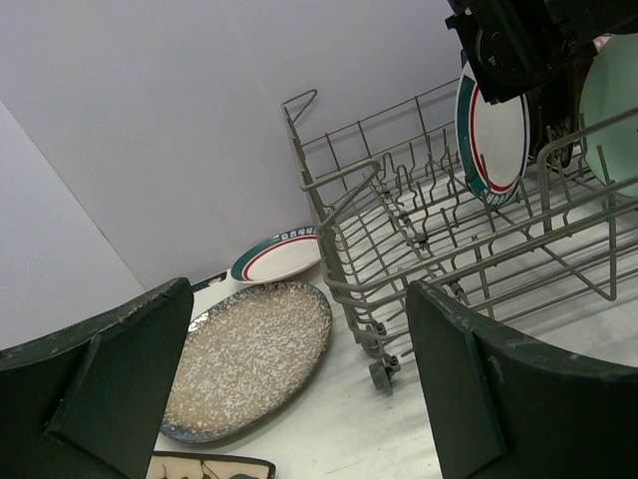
Query: camera to pixel <168, 70> distance pls
Result: 0.621 metres
Query: Quick one: depth of pixel <173, 249>?
Result: 0.763 metres
Query: Which of the two, pixel <188, 86> or pixel <206, 439>, is further from the camera?
Result: pixel <188, 86>
Query: Tell me if pixel <447, 170> is farther away than pixel <150, 379>. Return a boolean.
Result: true
